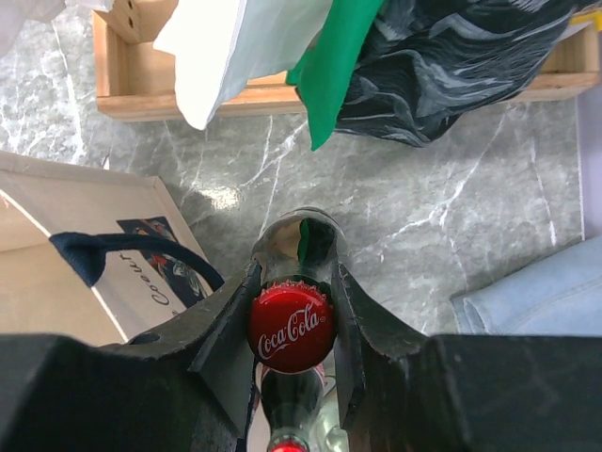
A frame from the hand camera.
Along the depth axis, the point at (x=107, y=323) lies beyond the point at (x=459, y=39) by 0.249 meters.
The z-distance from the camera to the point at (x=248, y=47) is 0.189 meters.
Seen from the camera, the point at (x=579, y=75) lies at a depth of 0.416 meters.
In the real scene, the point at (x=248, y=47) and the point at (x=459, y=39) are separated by 0.105 meters, point to point.
